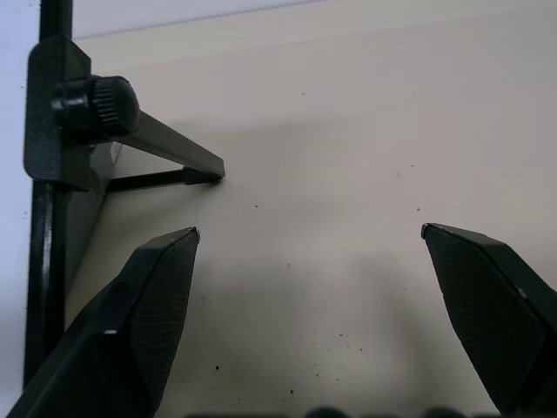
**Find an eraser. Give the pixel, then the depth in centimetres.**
I can't find the eraser in this picture.

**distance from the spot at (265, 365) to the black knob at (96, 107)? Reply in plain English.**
About 9.4 centimetres apart.

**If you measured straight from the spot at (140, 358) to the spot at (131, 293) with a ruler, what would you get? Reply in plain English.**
1.2 centimetres or so.

